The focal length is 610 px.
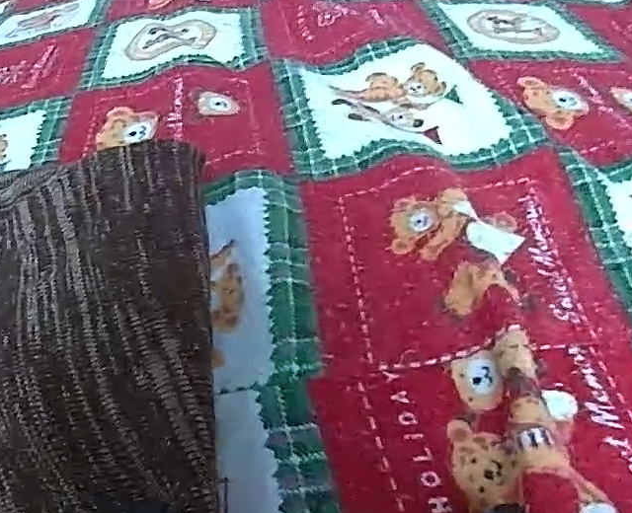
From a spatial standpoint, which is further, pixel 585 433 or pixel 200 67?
pixel 200 67

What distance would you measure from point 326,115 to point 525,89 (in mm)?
90

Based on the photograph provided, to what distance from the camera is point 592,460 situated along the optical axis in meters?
0.114

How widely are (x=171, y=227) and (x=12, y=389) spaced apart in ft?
0.199

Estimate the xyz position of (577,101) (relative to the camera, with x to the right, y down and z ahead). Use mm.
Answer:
(110, -70, 237)

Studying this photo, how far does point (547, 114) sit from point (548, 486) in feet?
0.551

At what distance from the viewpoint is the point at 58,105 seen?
0.258 m

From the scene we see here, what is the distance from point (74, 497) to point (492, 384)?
0.093 m

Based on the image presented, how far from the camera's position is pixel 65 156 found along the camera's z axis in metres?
0.225

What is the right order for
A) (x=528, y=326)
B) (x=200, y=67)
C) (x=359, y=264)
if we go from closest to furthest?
(x=528, y=326) → (x=359, y=264) → (x=200, y=67)

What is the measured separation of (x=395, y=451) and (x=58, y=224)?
0.366 ft

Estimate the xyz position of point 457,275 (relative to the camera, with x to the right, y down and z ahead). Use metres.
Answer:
(0.037, 0.005, 0.156)

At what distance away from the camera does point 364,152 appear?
20.7cm

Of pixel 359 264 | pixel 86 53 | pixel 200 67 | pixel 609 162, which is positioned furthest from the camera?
pixel 86 53

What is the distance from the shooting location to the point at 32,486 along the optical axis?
10.8 cm

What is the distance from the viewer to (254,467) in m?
0.121

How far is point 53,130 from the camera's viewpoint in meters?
0.240

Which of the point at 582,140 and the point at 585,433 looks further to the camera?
the point at 582,140

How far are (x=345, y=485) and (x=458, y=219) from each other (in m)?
0.087

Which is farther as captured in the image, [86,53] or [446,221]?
[86,53]

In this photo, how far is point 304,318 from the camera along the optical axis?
15.2cm

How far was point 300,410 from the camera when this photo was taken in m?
0.131

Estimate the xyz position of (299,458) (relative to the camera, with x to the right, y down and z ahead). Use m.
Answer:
(-0.004, 0.042, 0.122)
